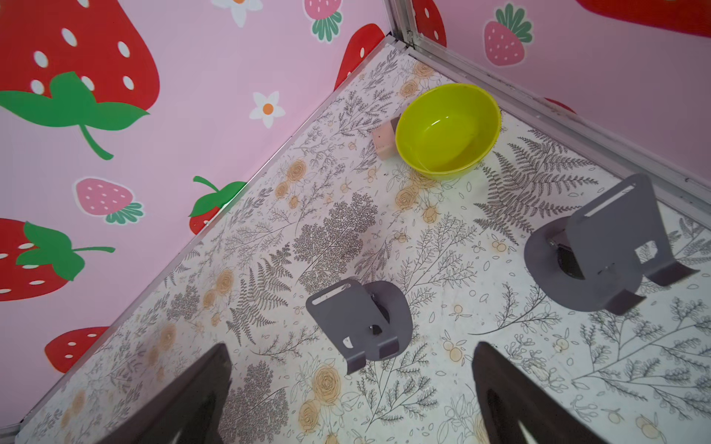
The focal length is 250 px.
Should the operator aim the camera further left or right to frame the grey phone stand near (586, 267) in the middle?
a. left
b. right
b. right
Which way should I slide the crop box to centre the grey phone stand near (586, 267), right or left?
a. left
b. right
b. right
